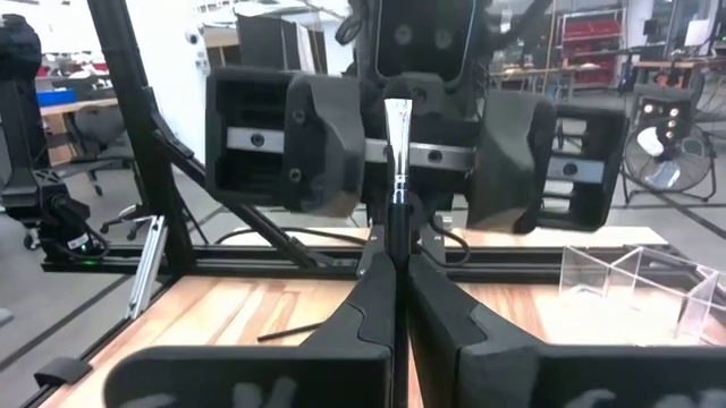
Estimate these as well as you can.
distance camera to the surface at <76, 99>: 3.45 m
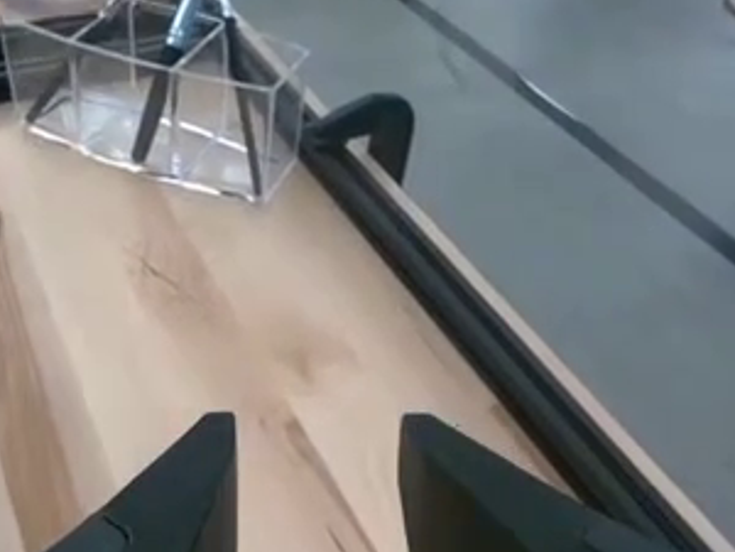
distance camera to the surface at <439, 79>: 2.39 m
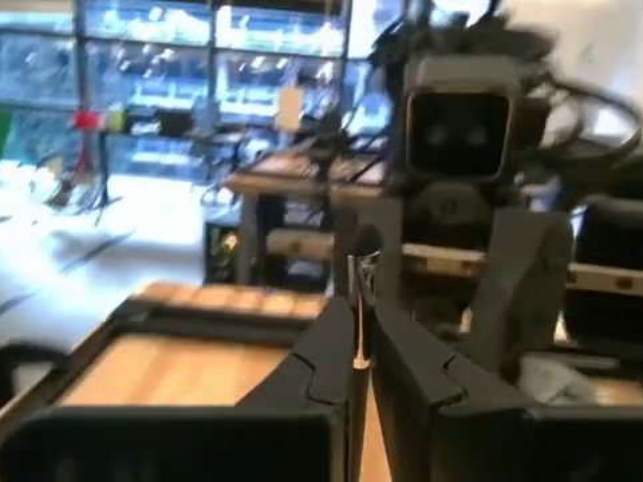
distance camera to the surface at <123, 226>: 3.51 m
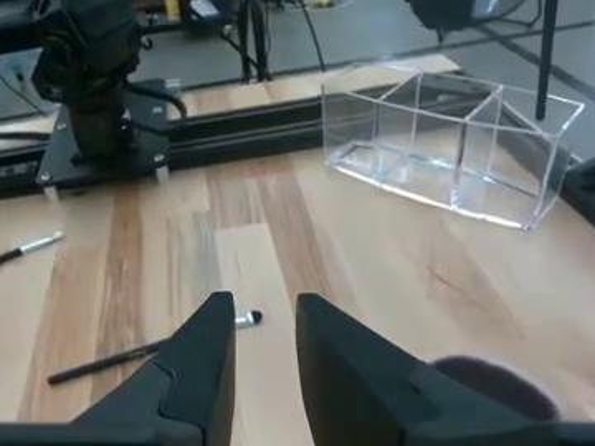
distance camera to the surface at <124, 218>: 0.45 m
